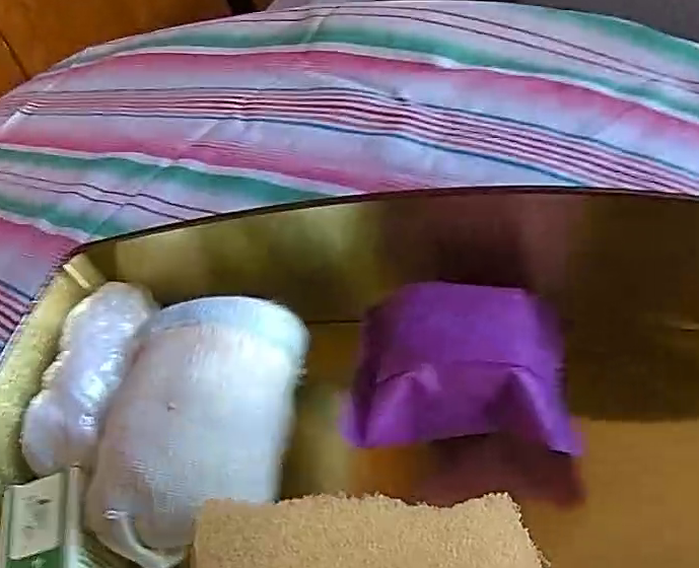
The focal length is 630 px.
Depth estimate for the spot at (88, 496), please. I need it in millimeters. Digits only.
157
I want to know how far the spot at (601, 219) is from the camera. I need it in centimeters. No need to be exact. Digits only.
16
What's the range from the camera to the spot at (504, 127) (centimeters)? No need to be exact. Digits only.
27
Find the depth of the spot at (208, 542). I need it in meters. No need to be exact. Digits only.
0.10
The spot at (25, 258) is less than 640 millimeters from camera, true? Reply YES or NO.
YES
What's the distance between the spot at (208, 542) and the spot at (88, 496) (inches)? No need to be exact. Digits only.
3
